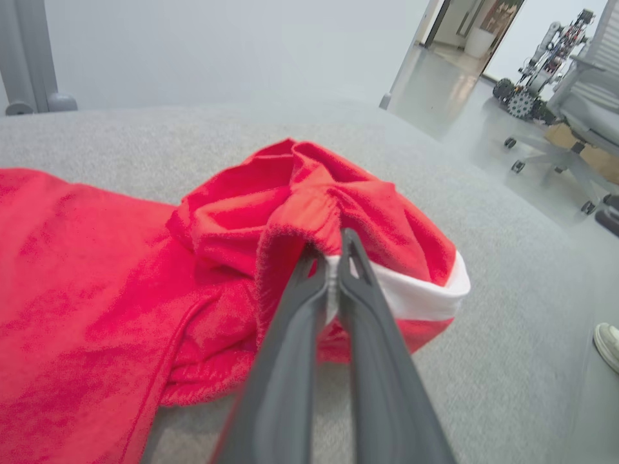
**Question:** Work out how far the surface at [481, 110] is from the camera's viewpoint.
**Answer:** 208.8 centimetres

**Question:** Work out how far the surface at [48, 75] is from the camera's viewpoint.
**Answer:** 47.8 centimetres

**Question:** Work out how far the surface at [465, 232] is from the camera's viewpoint.
**Answer:** 29.5 centimetres

**Question:** Work out how far the surface at [244, 209] is from the camera's viewpoint.
**Answer:** 15.3 centimetres

**Question:** Work out how far the surface at [518, 123] is from the camera's viewpoint.
**Answer:** 211.3 centimetres

**Question:** Work out how far the surface at [589, 217] is from the camera's viewpoint.
**Answer:** 134.0 centimetres

**Question:** What distance is the surface at [40, 183] from the camera at?
**Answer:** 17.3 centimetres

